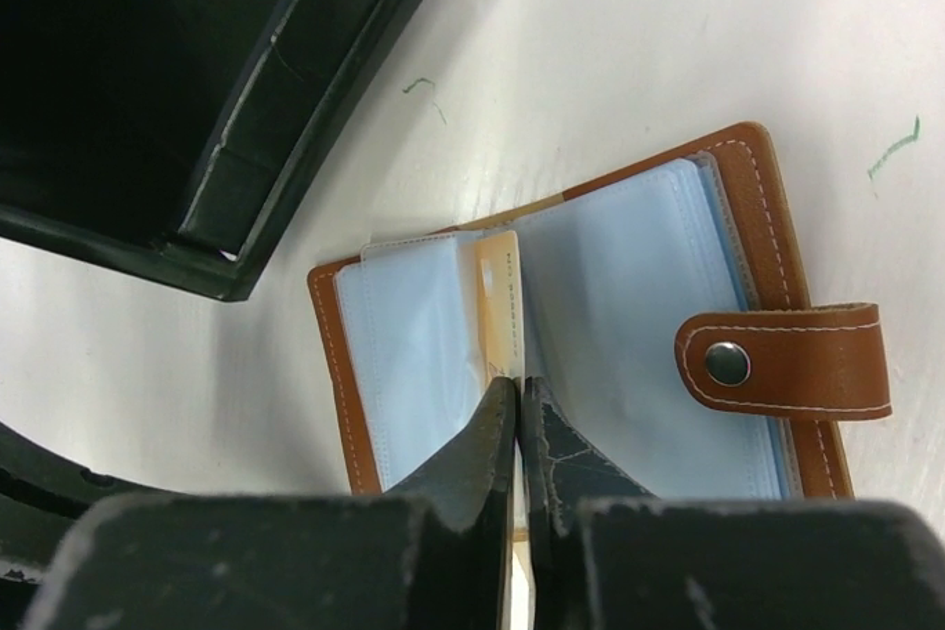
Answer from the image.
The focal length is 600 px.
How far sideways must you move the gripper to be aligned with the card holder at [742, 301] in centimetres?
6.0cm right.
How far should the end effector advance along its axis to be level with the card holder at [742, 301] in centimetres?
Close to 2.5cm.
